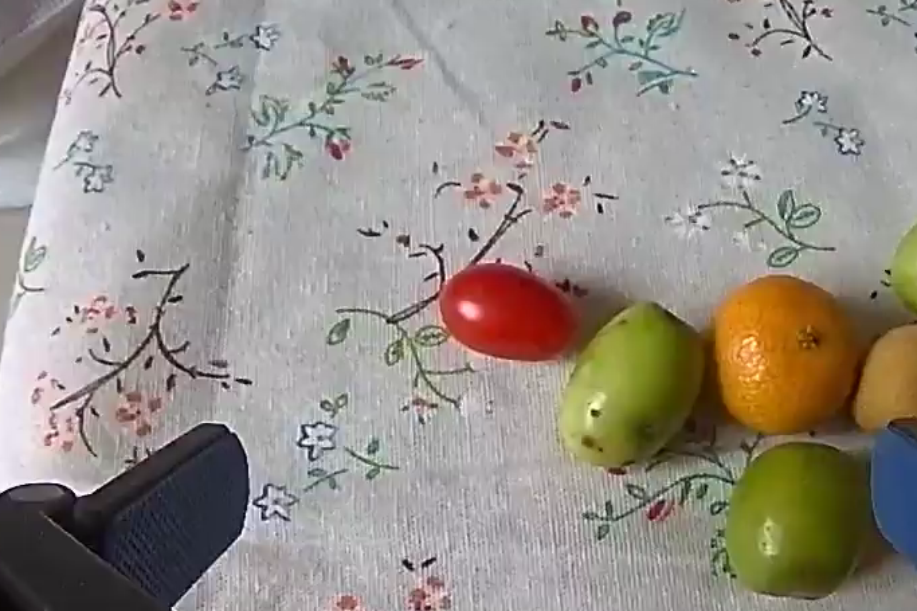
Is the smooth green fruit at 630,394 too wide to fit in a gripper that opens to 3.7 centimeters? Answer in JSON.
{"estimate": false}
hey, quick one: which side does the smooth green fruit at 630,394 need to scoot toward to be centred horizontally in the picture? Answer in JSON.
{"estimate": "left"}
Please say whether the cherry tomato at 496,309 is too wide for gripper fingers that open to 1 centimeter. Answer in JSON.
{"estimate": true}
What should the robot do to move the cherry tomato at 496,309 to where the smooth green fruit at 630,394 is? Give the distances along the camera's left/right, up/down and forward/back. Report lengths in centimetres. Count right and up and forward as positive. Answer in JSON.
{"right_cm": 2.8, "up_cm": -1.5, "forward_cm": -1.7}
